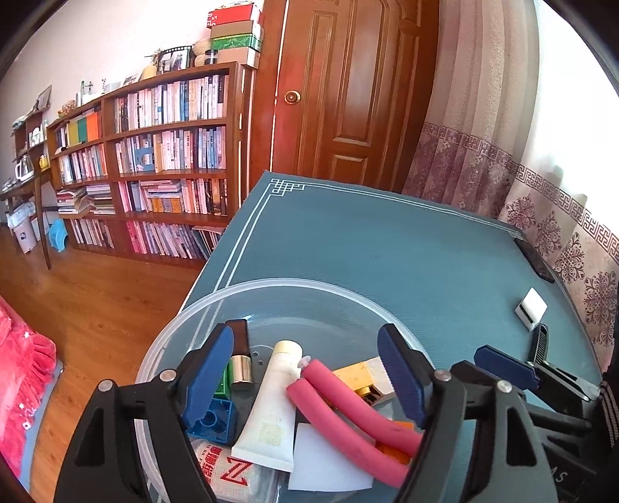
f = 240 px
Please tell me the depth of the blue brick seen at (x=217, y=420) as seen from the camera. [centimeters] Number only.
11.9
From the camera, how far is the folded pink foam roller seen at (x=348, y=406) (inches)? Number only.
4.9
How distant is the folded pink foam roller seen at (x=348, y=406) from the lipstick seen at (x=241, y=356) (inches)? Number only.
3.4
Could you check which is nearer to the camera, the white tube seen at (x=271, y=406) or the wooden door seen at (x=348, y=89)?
white tube
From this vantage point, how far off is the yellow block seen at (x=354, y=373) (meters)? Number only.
0.151
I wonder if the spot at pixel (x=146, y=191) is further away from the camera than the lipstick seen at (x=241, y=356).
Yes
